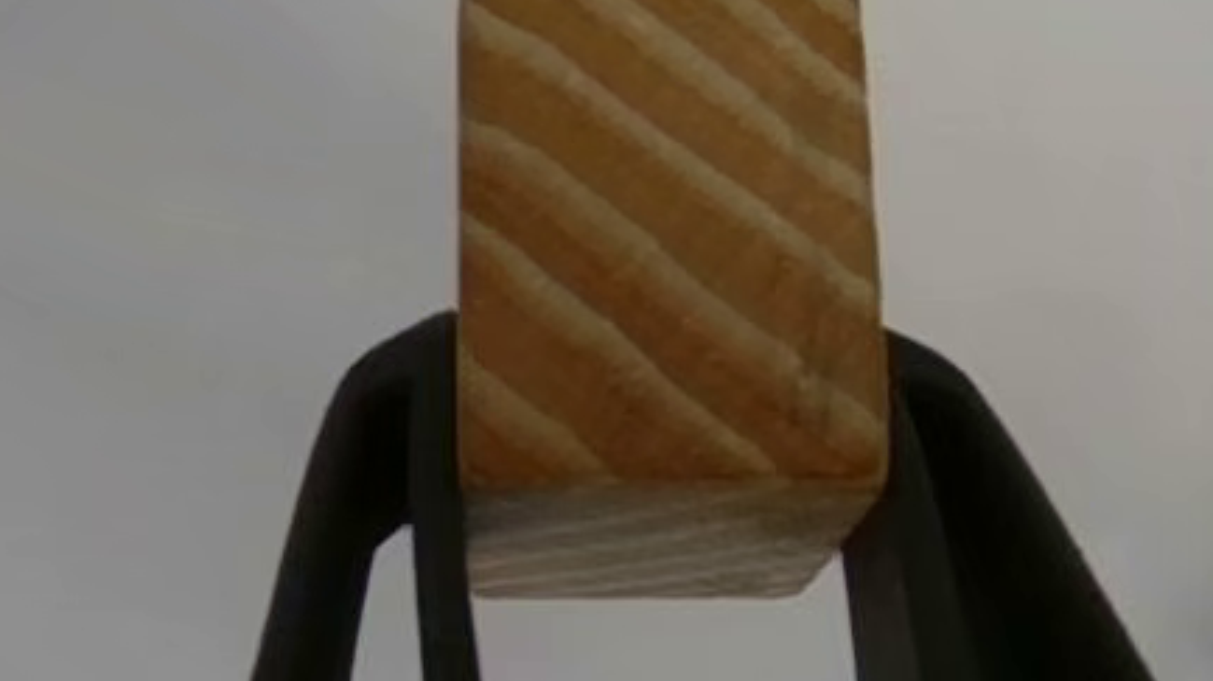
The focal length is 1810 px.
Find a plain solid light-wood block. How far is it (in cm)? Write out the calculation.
Pixel: (665, 239)
Opposite edges: (460, 271), (878, 271)
Size in the image = 878 - 460 = 418 px
Actual size: about 2.5 cm
Depth = focal length * actual size / size in the image = 1810 * 2.5 / 418 = 10.8 cm
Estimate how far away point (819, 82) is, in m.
0.112
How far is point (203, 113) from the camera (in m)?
0.282
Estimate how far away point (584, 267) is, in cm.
10.8
